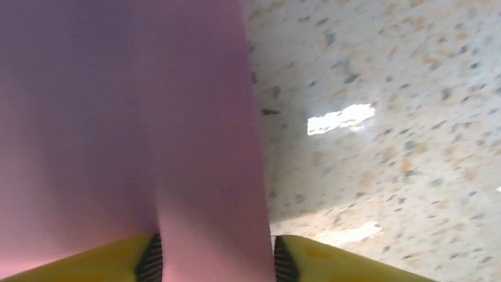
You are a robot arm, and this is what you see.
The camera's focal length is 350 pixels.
[request] How far sideways, vertically and forward or back is the pink paper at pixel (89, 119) from the tool tip, in centimeters?
[reply] left: 3.0; up: 3.6; forward: 0.6
